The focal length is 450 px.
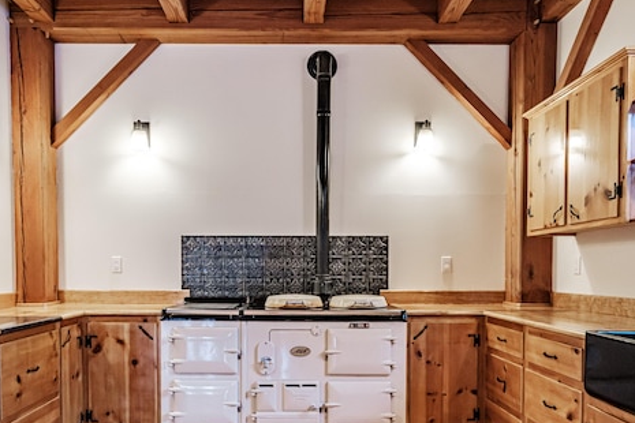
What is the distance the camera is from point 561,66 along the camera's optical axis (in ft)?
10.0

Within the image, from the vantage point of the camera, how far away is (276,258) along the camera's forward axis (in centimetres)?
316

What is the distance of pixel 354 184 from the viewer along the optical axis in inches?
128

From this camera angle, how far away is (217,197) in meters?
3.19

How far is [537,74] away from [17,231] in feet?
11.7

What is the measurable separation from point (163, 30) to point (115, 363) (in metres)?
2.15

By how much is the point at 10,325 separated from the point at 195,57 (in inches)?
83.6

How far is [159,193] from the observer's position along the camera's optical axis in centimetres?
316

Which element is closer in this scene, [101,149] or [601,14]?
[601,14]

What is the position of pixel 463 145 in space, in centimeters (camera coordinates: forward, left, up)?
(329, -103, 46)

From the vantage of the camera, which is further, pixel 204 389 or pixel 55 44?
pixel 55 44

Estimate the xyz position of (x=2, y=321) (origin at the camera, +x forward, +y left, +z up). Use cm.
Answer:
(207, 152, -53)

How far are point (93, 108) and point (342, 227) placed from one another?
193cm

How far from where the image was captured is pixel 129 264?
10.2 ft

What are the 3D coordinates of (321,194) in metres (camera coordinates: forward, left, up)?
(3.06, -0.02, 0.11)

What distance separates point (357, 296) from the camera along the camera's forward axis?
9.30ft

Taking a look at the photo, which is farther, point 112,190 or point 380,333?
point 112,190

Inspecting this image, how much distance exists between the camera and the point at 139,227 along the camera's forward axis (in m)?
3.13

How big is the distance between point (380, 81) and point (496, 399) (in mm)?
2199

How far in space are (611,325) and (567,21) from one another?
77.9 inches

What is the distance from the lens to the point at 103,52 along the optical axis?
3176 mm
